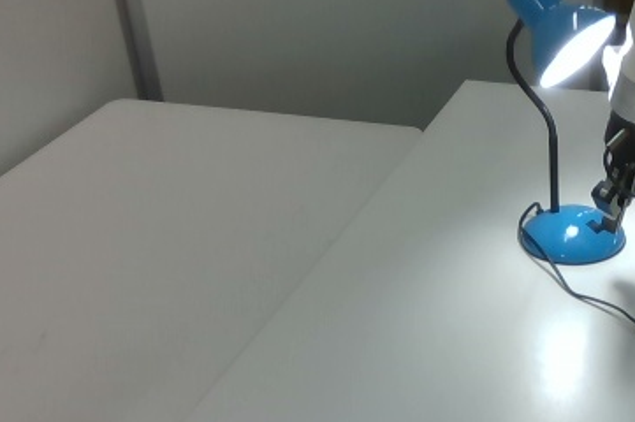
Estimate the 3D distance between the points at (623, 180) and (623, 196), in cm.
3.5
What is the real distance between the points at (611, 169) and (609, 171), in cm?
0.3
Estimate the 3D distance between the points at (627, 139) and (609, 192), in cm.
6.6
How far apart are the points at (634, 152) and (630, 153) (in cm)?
0.4
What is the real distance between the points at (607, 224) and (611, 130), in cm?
14.4
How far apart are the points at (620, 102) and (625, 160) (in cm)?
7.4
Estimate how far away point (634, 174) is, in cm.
125.7
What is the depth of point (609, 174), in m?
1.249
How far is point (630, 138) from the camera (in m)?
1.207
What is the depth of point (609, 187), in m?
1.246
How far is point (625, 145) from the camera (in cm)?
121.6
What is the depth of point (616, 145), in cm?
122.4
